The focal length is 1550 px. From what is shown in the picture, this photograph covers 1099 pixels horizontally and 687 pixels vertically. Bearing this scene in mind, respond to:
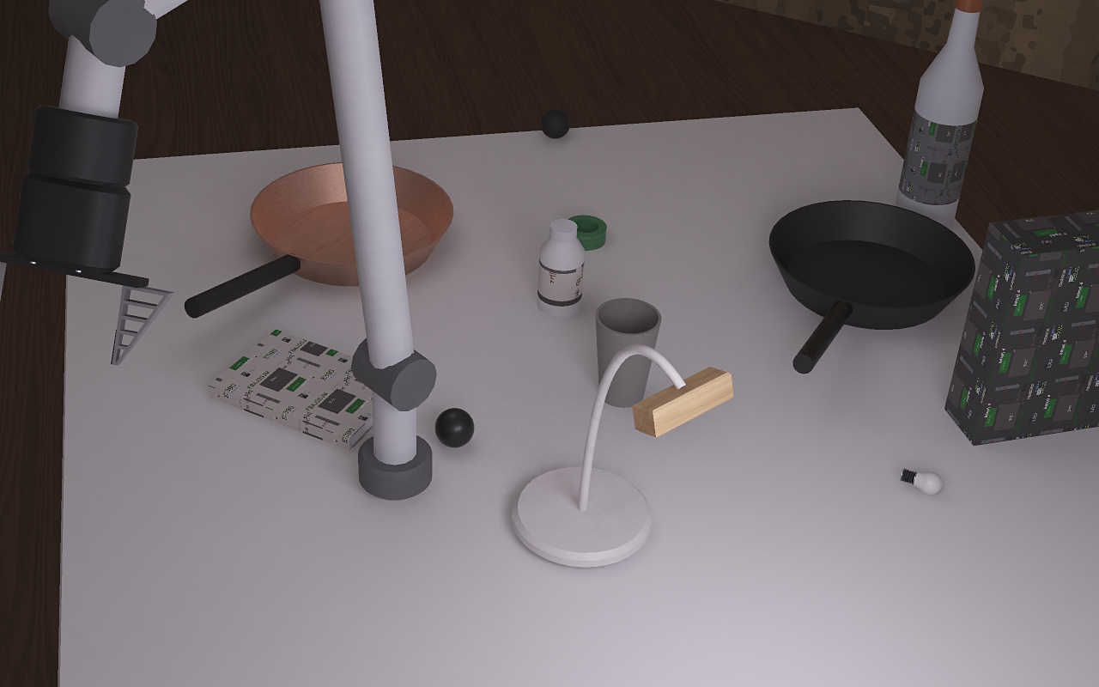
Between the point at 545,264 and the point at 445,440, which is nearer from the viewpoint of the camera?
the point at 445,440

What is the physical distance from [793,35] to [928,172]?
93.57 inches

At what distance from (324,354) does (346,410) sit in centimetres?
10.2

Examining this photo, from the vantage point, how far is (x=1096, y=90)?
3991 mm

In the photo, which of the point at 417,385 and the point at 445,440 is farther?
the point at 445,440

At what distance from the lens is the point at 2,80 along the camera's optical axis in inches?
147.93

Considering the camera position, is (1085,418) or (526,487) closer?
(526,487)

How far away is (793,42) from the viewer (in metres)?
4.151

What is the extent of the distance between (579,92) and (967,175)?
956mm

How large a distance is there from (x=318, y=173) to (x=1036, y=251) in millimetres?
883

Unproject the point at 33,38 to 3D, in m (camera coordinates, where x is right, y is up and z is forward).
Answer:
(-1.315, 0.778, 3.959)

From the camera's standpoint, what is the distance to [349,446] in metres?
1.544

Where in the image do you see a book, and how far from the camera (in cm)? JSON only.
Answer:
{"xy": [300, 389], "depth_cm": 159.9}

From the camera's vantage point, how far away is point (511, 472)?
153.0 centimetres

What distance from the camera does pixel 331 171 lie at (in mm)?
1931

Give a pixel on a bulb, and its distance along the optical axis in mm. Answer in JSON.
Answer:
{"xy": [923, 481], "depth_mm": 1522}

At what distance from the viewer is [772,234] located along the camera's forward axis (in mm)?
1840

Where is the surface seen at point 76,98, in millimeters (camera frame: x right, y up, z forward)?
(-340, 177, 1118)

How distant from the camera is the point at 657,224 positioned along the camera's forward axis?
193.4 centimetres
